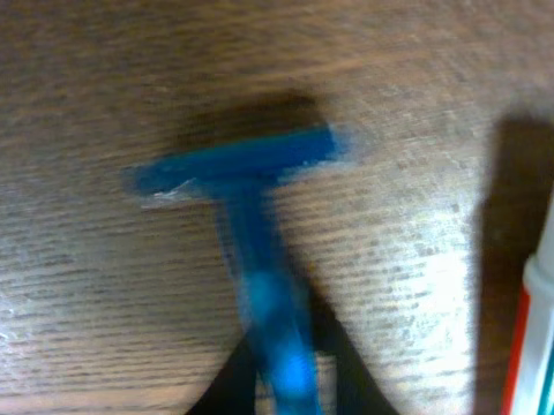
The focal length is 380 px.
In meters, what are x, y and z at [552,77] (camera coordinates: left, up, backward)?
(-0.054, 0.025, -0.071)

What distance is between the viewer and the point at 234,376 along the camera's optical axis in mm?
67

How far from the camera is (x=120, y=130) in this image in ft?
0.254

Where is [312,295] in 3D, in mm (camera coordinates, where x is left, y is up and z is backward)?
(-9, -21, -91)

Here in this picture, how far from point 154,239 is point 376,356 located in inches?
2.53

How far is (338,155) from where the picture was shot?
71mm

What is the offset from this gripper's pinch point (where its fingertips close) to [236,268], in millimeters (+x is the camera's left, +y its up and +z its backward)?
(12, 20, 6)

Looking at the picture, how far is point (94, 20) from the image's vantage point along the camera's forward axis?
2.74 inches

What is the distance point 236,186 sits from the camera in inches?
2.97

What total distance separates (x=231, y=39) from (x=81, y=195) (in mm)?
47

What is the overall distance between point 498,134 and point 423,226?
0.96 inches

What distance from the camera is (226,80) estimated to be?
0.073m

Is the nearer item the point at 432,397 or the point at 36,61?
the point at 36,61

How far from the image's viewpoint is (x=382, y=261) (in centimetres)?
8.7

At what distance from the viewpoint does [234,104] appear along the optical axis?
0.075m

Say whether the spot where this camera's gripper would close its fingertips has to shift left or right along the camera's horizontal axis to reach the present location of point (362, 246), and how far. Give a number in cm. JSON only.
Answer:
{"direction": "right", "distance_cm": 1.8}

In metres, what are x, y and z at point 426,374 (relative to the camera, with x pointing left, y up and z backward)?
(-0.040, -0.045, -0.100)

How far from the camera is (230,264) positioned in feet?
0.290

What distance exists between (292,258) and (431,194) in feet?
0.112

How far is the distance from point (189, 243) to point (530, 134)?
77mm

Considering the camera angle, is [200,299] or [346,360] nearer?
[346,360]

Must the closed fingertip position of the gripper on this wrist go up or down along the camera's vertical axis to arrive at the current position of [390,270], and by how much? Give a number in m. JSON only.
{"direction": "up", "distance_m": 0.020}

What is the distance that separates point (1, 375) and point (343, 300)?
0.311 ft

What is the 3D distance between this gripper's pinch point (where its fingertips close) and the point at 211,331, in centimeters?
1.9
